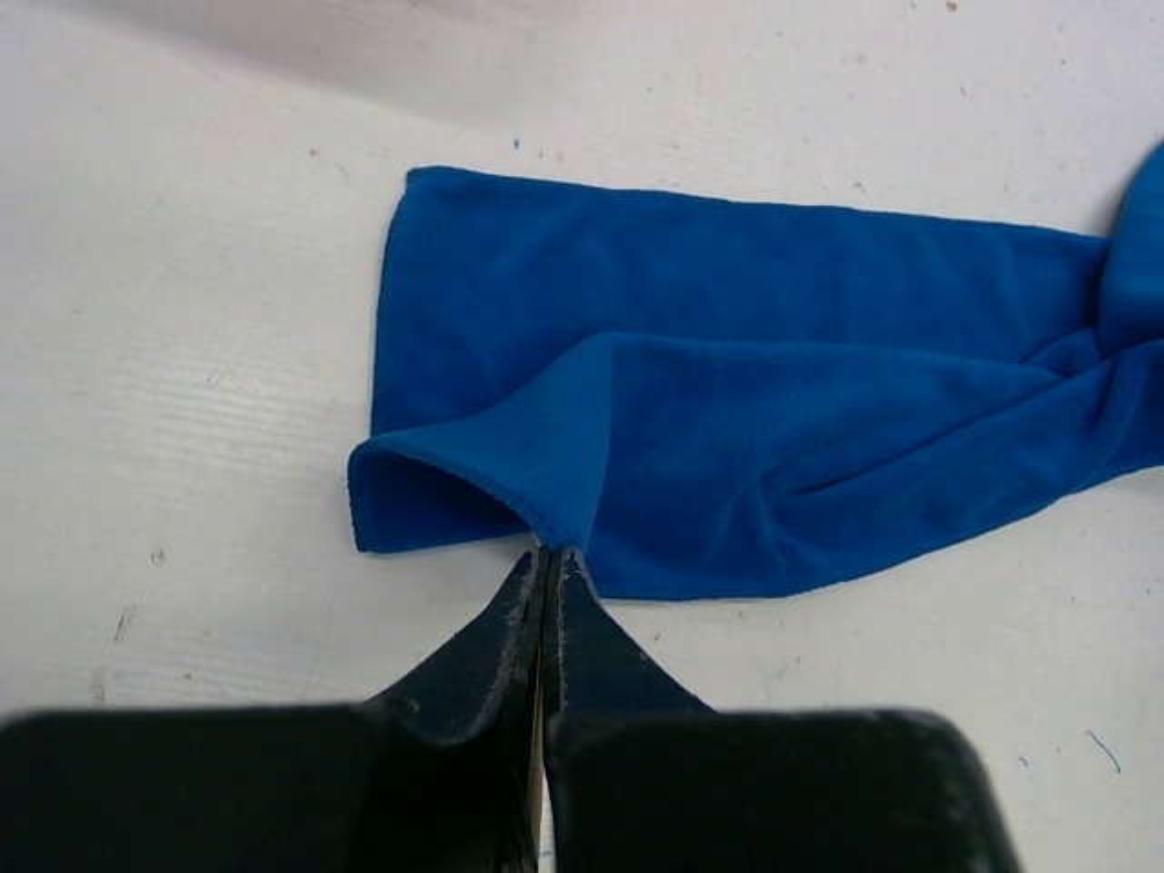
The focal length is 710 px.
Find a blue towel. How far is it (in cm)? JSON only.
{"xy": [730, 399], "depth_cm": 27.9}
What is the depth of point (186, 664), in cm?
22.7
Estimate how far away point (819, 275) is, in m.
0.308
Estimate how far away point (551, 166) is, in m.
0.287
